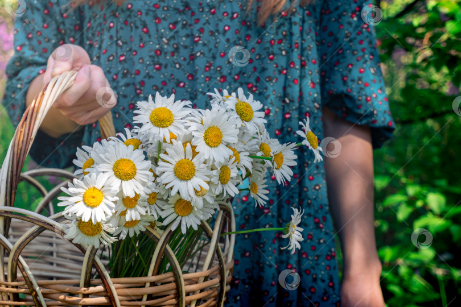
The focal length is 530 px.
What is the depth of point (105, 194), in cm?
51.5
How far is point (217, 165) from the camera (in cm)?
53.5
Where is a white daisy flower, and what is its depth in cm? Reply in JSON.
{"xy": [90, 198], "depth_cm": 50.7}
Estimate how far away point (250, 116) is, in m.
0.58
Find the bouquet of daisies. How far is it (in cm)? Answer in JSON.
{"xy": [179, 170], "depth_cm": 52.9}
